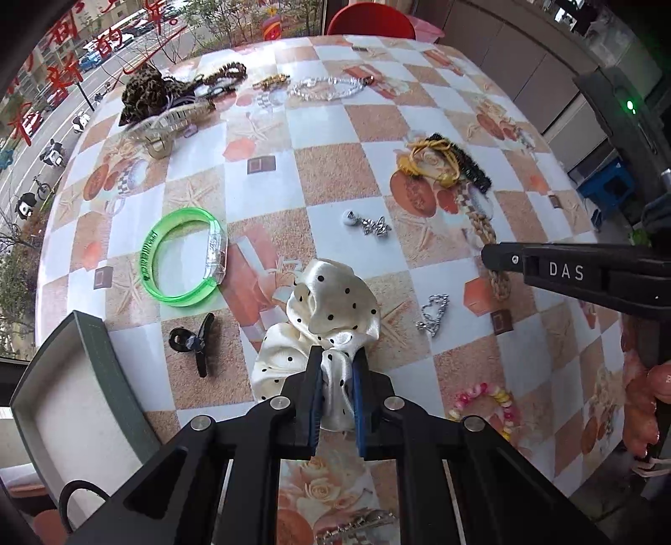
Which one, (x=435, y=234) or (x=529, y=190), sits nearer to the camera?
(x=435, y=234)

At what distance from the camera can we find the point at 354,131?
22.4cm

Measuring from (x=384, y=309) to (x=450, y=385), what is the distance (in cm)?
7.7

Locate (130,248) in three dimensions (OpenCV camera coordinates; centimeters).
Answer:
(-18.1, -3.3, 17.0)

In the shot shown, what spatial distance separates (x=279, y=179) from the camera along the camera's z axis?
199mm

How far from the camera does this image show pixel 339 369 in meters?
0.100

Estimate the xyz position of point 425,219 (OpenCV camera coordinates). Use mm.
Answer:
(72, -56, 203)

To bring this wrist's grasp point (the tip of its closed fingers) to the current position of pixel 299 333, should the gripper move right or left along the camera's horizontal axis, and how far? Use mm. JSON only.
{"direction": "left", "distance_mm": 18}

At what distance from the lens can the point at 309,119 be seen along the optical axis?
223 mm

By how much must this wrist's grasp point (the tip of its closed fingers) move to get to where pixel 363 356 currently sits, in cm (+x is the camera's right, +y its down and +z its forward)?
(1.1, -0.6, -2.6)

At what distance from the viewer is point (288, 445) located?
0.202ft

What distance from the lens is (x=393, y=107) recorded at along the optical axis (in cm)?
24.3

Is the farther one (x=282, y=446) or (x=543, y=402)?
(x=543, y=402)

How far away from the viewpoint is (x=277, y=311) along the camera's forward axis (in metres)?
0.172

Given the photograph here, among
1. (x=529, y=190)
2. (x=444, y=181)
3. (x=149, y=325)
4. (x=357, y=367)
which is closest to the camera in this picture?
(x=357, y=367)

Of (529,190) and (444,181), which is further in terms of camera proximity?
(529,190)

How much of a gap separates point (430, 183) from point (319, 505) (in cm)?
28.3

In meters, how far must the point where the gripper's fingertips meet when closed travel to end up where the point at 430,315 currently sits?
0.086

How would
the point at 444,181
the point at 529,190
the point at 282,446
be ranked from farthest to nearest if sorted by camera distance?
the point at 529,190 → the point at 444,181 → the point at 282,446

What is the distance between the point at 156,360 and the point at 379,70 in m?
0.426

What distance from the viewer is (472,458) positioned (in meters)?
0.048

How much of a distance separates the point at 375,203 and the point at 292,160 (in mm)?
82

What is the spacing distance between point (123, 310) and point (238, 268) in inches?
4.33

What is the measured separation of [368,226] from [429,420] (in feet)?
0.503

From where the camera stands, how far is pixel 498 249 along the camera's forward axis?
152 mm

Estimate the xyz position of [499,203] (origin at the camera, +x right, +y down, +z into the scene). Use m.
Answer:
(0.166, -0.086, 0.220)

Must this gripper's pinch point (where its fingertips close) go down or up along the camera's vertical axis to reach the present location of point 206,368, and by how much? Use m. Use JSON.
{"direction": "down", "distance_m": 0.022}
